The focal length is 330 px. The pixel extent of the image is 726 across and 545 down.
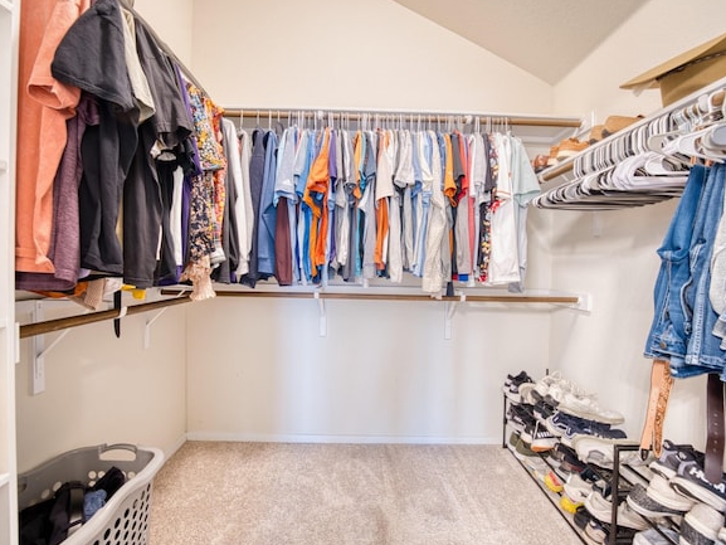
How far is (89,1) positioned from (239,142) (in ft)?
2.84

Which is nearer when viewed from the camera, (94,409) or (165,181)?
(165,181)

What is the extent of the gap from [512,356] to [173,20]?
9.22ft

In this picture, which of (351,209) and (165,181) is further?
(351,209)

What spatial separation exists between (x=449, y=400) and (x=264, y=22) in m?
2.65

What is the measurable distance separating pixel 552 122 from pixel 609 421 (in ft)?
4.89

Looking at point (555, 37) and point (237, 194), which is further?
point (555, 37)

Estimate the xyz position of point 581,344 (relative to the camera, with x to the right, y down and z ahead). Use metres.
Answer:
(1.19, 0.39, 1.78)

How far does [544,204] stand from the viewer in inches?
57.9

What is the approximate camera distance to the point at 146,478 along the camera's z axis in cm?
101

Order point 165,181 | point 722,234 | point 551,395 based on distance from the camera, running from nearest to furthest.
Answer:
point 722,234 < point 165,181 < point 551,395

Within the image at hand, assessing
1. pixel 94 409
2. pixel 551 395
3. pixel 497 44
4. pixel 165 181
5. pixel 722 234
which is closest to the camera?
pixel 722 234

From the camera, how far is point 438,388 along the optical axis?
2.11 meters

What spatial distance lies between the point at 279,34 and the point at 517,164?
5.38 ft

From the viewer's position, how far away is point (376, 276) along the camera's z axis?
166 cm

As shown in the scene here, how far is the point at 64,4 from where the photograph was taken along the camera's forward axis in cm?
70

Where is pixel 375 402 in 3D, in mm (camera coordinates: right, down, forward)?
(82, 825, 2111)

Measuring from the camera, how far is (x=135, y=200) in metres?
0.87

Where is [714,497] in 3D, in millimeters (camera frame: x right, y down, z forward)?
(937, 600, 872)

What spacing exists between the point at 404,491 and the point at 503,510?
458 mm

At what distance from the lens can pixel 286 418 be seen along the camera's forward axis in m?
2.10

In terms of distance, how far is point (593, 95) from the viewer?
1.71 metres

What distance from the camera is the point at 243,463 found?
1.85 meters
